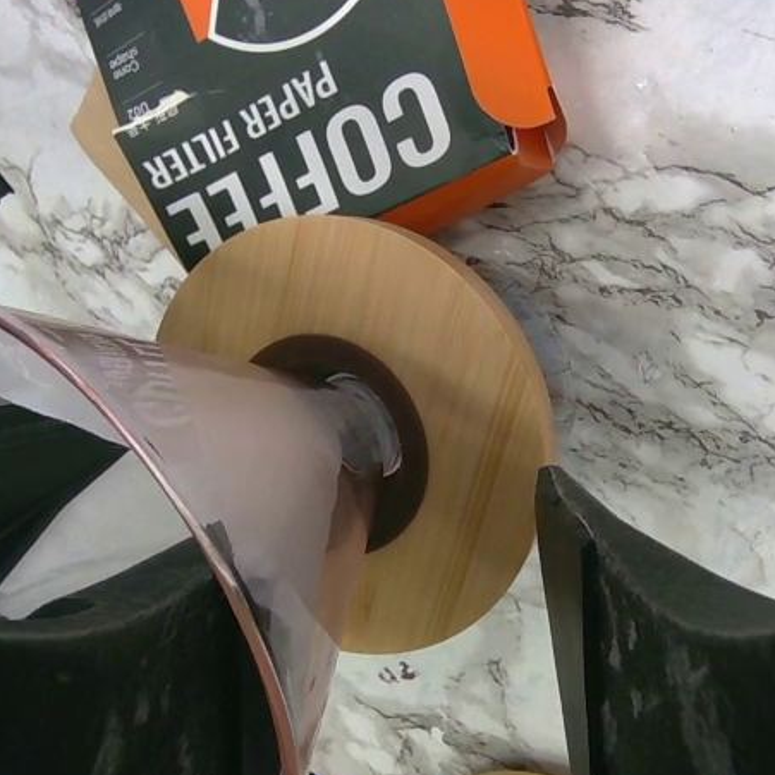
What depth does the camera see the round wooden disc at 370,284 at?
16.3 centimeters
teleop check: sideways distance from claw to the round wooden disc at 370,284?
left 1.5 centimeters
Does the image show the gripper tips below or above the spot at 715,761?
above
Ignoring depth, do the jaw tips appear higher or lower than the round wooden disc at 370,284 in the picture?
lower
